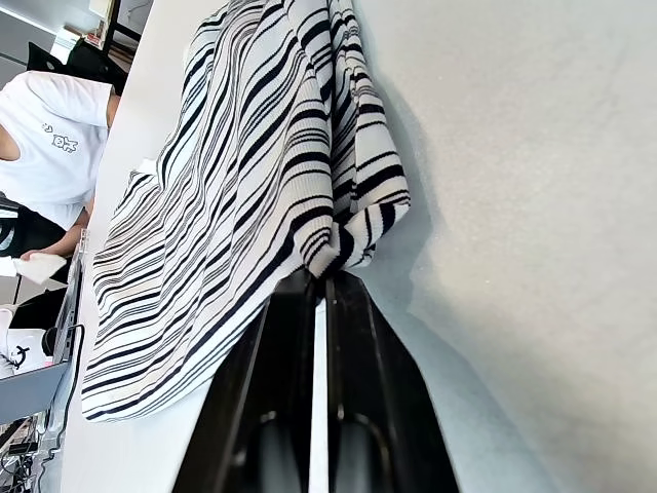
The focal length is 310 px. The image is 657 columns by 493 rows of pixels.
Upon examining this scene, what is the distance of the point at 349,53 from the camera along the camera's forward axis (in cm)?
13.4

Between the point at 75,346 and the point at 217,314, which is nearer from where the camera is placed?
the point at 217,314

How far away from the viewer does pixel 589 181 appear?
0.08 m

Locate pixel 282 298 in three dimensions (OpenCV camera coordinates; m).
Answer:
(-0.012, 0.009, 0.075)

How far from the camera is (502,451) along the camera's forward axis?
3.06 inches

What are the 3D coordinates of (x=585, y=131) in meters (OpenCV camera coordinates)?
(0.064, -0.033, 0.078)

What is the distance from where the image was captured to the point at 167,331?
218 mm

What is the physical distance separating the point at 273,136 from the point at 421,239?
0.09 m

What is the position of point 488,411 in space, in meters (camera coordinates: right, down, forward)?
(0.041, 0.038, 0.080)

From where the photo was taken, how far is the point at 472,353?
0.09 m

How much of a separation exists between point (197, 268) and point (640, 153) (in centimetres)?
21.5

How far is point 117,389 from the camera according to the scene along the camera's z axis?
23.7 cm

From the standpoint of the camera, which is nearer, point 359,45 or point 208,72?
point 359,45

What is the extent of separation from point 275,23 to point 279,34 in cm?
1.2

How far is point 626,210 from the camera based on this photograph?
2.81 inches

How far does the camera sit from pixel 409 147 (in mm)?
110

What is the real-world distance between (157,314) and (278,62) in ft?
0.64

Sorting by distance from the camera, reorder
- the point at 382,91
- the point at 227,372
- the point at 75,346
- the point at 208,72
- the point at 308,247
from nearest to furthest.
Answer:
1. the point at 227,372
2. the point at 308,247
3. the point at 382,91
4. the point at 208,72
5. the point at 75,346

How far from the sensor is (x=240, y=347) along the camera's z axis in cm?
6.6

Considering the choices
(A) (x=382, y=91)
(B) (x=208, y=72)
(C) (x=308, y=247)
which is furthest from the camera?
(B) (x=208, y=72)

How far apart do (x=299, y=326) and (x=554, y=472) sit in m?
0.07

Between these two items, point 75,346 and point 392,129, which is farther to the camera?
point 75,346

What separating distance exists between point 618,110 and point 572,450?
8.3cm
